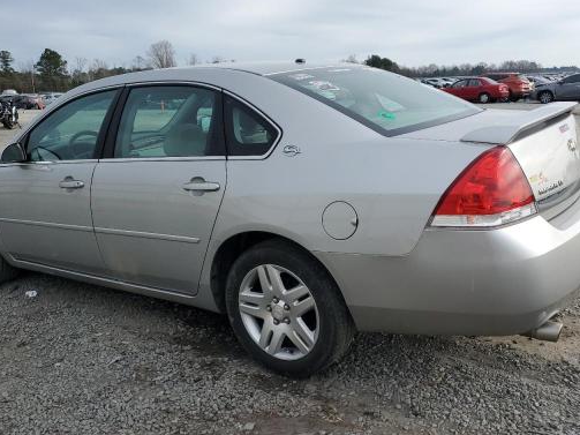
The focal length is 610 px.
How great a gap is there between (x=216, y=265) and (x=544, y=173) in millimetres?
1662

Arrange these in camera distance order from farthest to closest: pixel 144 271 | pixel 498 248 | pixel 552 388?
1. pixel 144 271
2. pixel 552 388
3. pixel 498 248

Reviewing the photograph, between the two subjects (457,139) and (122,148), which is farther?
(122,148)

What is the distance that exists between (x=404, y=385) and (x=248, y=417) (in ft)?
2.61

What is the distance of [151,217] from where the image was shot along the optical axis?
3348 mm

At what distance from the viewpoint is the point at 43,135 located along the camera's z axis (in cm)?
418

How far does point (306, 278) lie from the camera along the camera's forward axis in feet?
9.34

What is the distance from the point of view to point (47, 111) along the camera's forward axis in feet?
13.7

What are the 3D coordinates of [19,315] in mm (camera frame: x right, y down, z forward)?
(-1871, 676, 4110)

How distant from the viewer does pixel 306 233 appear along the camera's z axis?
276 cm

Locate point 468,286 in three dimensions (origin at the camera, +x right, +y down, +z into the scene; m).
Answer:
(0.72, 0.28, 2.48)

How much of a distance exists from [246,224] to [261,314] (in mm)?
484

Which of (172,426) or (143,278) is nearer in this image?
(172,426)

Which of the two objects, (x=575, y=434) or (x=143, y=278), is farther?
(x=143, y=278)

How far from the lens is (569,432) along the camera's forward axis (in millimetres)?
2547

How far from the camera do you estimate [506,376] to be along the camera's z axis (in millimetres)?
3024

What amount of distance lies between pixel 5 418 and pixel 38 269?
1598 mm

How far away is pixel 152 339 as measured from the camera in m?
3.63

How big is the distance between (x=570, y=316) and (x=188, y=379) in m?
2.32

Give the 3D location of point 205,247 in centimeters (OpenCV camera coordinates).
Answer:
(-44, 16, 318)

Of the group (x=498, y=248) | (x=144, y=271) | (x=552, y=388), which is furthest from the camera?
(x=144, y=271)

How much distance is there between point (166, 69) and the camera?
3.77m

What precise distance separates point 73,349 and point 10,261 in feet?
4.14
